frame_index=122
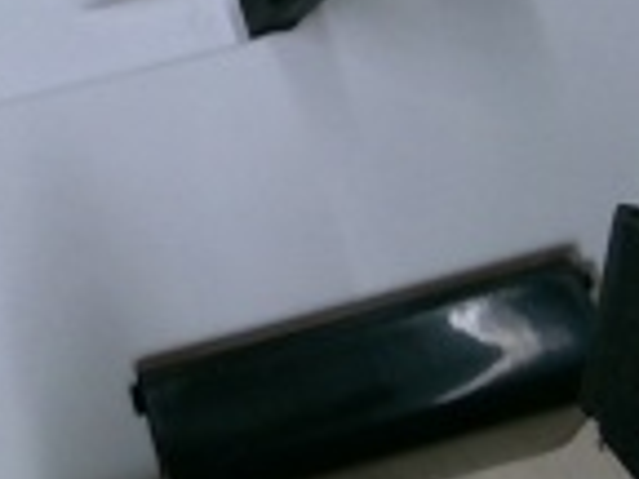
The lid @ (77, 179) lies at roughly 14.4 cm from the camera.
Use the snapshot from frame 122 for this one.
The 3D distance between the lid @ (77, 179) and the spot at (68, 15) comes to 3.0 cm.
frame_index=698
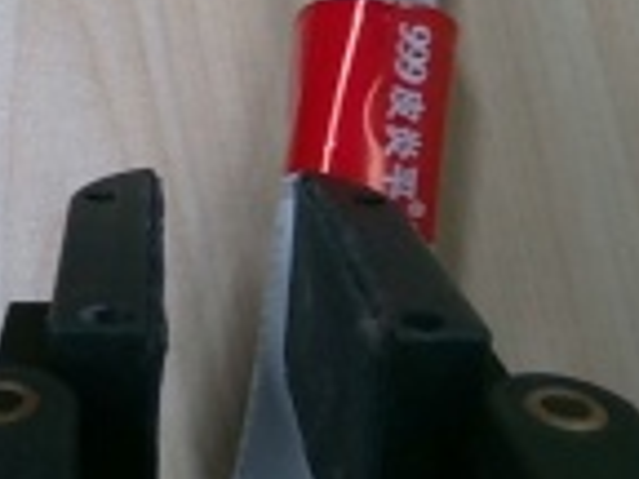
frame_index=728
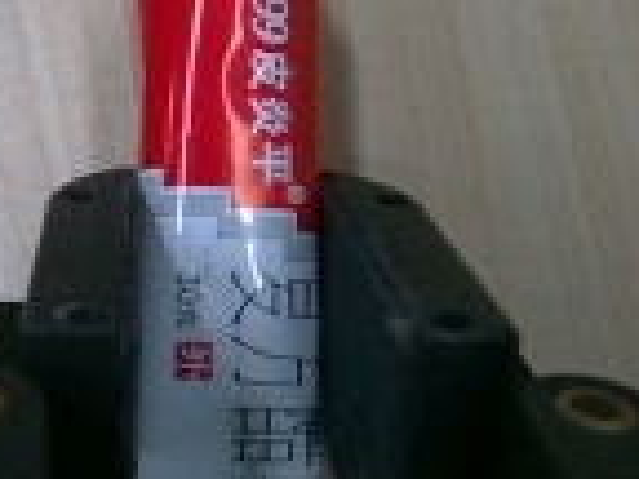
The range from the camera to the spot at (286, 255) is 9.2 cm.
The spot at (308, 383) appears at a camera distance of 9.2 cm.
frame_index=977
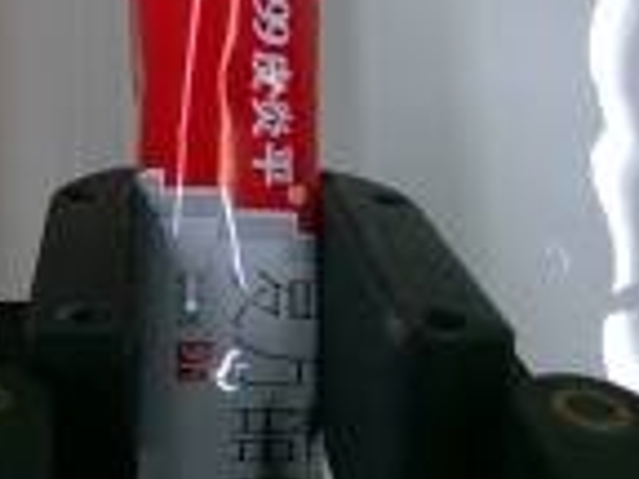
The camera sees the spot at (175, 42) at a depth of 10.7 cm.
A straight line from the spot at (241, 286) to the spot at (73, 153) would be 10.7 cm long.
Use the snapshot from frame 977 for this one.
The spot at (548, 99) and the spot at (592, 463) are 13.7 cm apart.
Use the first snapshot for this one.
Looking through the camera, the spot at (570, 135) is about 15.9 cm away.
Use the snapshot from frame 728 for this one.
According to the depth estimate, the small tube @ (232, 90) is 9.1 cm from the camera.
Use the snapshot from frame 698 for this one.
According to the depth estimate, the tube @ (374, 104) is 11.8 cm from the camera.
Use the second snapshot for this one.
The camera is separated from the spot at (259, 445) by 9.6 cm.
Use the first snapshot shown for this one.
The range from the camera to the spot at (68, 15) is 15.4 cm.
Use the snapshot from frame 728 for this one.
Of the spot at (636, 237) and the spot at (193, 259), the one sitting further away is the spot at (636, 237).
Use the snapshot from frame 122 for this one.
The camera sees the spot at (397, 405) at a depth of 14.7 cm.
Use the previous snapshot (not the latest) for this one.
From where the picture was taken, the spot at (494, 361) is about 7.7 cm away.
